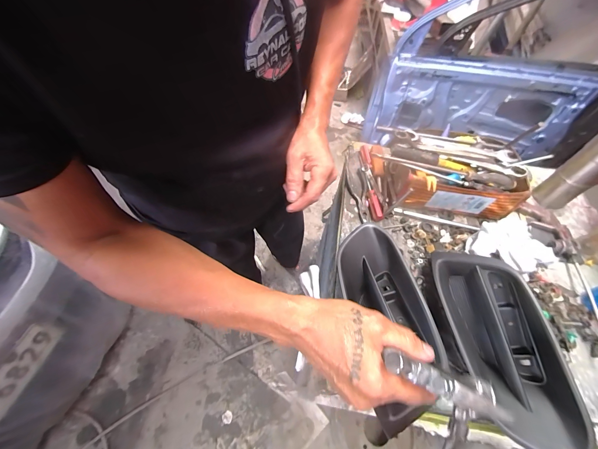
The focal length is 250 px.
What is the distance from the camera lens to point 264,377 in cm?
105.0

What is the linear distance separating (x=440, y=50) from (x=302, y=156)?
57.24 inches

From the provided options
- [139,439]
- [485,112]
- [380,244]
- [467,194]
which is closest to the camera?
[380,244]

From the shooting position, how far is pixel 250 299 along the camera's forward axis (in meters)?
0.253

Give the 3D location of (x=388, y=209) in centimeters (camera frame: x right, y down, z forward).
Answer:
(20.3, -3.4, 57.6)

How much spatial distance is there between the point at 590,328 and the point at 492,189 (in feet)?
0.968

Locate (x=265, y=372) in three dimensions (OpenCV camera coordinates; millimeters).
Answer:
(-141, 617, 1061)

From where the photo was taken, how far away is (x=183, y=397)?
3.272 ft

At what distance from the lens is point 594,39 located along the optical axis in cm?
129.9

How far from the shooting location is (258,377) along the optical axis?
1047mm

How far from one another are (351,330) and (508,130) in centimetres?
151.3

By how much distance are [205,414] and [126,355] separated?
40.8 centimetres

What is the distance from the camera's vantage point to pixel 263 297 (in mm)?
254

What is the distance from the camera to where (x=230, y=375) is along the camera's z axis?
104.8cm

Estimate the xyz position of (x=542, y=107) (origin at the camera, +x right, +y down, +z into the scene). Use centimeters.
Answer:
(114.7, -55.4, 119.8)

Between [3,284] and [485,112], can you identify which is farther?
[485,112]

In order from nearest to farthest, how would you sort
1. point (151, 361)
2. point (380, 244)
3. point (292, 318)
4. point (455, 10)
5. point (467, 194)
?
point (292, 318) → point (380, 244) → point (467, 194) → point (151, 361) → point (455, 10)

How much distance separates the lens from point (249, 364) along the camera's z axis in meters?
1.071

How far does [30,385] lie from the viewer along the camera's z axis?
0.731 metres

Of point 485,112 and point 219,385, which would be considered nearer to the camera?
point 219,385

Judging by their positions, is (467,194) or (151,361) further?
(151,361)

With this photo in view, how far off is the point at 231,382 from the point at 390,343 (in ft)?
3.407

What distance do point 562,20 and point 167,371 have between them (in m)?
2.722
